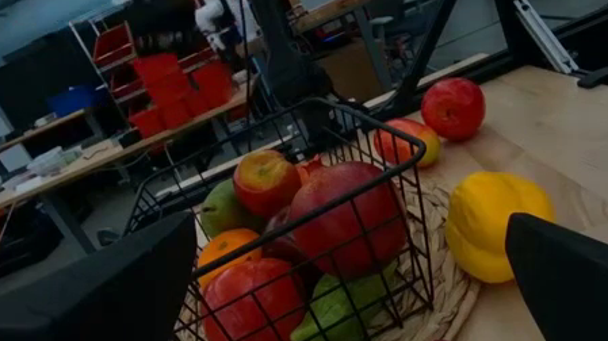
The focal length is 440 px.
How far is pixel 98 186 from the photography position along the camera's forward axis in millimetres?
4284

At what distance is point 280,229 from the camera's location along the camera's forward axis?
0.260 meters

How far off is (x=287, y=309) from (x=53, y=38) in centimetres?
508.5

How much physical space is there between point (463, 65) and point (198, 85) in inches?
65.28

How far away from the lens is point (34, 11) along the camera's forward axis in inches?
180.42

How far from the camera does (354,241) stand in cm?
28.2

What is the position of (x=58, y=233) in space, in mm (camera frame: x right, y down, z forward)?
(-2091, 536, 3822)

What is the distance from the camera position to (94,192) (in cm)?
425.9

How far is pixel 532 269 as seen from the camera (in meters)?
0.096

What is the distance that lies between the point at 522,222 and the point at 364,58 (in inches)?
110.48

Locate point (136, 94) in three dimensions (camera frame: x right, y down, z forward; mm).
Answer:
(-1466, -671, 3873)

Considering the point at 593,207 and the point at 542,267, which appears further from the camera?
the point at 593,207

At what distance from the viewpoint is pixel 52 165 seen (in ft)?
8.602

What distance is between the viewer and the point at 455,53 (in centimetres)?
377.2

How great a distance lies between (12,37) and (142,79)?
11.532 ft

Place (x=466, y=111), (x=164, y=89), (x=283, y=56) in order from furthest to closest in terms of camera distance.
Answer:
(x=164, y=89) > (x=283, y=56) > (x=466, y=111)

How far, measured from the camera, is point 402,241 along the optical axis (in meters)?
0.301

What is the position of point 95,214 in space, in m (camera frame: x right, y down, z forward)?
(-1.945, 0.409, 4.172)

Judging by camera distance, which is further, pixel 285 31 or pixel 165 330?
pixel 285 31

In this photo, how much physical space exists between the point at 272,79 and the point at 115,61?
3.642 metres

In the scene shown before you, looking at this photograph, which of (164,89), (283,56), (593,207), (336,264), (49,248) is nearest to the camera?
(336,264)

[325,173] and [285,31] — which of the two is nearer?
[325,173]

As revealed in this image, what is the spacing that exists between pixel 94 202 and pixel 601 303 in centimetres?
462.5
